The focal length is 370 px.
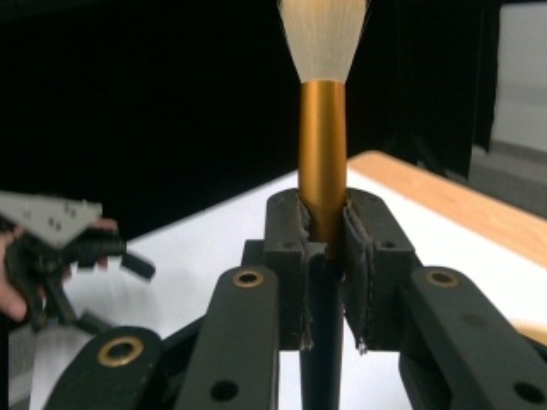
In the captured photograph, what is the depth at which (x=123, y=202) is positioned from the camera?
4.052 feet

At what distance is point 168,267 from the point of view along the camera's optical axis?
1.659ft

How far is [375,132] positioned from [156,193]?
87.2 centimetres

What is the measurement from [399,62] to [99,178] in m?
1.078

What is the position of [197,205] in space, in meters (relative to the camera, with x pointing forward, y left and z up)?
(1.347, 0.271, -0.003)

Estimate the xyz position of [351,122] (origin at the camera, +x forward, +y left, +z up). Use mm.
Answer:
(1426, -302, 321)

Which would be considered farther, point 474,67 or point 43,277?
point 474,67

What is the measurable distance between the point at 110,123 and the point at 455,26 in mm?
1092

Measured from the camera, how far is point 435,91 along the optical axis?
4.205 feet

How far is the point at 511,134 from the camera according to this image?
159.5 cm

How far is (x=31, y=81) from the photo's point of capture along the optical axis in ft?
3.285

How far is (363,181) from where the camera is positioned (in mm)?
585

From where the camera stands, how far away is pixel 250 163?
1.361 meters

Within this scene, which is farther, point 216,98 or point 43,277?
point 216,98

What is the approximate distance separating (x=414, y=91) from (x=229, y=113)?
68.7cm

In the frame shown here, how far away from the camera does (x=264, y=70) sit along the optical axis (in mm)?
1236

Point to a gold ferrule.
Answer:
(322, 161)

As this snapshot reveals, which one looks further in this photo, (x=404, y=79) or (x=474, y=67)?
(x=404, y=79)
